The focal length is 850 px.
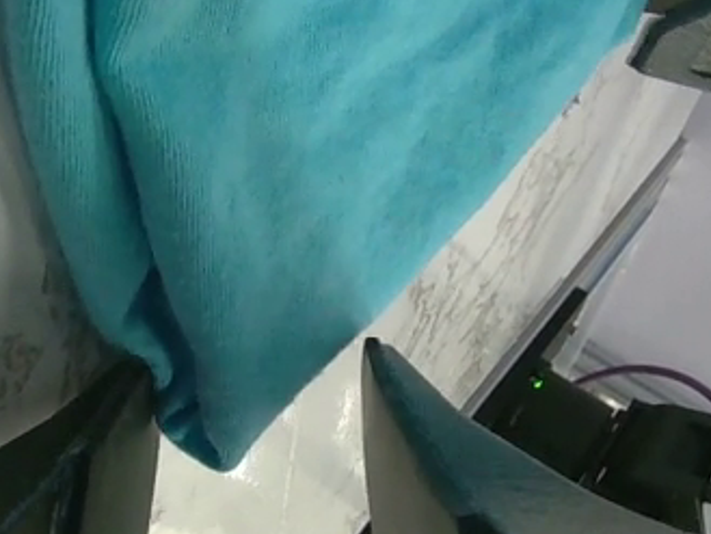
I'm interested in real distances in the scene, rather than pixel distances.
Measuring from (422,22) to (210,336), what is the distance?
0.059 meters

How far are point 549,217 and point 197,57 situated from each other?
13.18 inches

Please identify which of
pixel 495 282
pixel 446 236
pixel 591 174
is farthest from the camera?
pixel 591 174

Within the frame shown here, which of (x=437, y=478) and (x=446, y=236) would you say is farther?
(x=446, y=236)

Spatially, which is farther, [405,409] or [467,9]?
[467,9]

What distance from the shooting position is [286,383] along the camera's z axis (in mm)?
145

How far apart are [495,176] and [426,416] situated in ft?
0.250

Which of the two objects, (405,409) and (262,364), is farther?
(262,364)

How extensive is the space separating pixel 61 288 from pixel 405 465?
0.181 ft

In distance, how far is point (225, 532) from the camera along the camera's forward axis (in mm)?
245

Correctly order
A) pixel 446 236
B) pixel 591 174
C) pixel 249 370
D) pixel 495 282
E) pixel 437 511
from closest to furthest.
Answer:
pixel 437 511 < pixel 249 370 < pixel 446 236 < pixel 495 282 < pixel 591 174

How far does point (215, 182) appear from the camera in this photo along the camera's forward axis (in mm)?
106

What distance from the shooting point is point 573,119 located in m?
0.338

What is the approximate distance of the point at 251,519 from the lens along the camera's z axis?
0.260 metres

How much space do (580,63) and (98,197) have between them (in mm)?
110

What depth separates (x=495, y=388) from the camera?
22.33 inches

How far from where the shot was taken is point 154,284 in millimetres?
120

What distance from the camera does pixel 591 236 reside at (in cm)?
58.0

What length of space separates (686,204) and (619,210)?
0.703 feet

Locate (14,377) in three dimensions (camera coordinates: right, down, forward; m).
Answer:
(-0.049, 0.016, 0.118)

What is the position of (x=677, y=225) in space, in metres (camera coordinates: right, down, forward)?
(0.298, -0.039, 0.824)

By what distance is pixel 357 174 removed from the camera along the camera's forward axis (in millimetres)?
139

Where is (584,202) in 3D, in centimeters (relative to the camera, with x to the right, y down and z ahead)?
(12.2, -3.5, 47.3)
